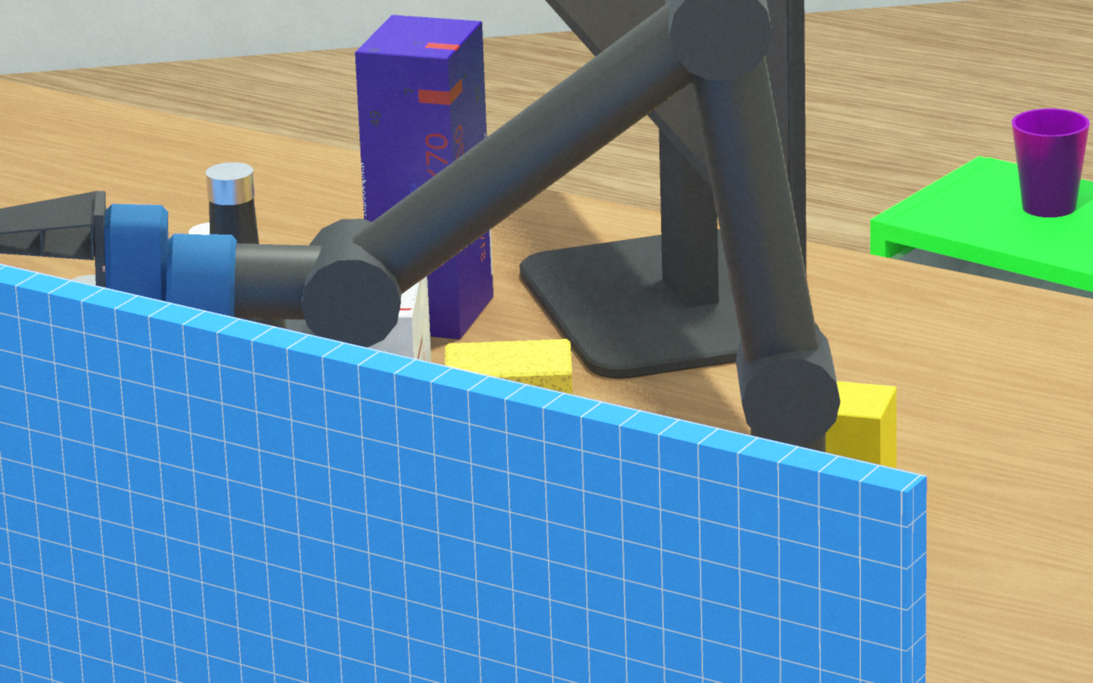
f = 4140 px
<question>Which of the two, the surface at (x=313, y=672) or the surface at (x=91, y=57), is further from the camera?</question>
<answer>the surface at (x=91, y=57)</answer>
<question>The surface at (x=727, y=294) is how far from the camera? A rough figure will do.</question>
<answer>3.0 m</answer>
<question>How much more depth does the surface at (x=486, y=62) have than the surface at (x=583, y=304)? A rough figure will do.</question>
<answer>2.7 m</answer>
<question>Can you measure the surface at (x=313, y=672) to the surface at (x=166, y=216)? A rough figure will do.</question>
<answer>0.4 m</answer>
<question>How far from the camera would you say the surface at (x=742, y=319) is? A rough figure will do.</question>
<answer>2.5 m</answer>
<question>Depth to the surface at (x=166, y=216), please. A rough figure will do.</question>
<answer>2.4 m</answer>
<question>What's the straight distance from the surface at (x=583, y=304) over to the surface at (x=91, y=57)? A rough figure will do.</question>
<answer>2.8 m</answer>
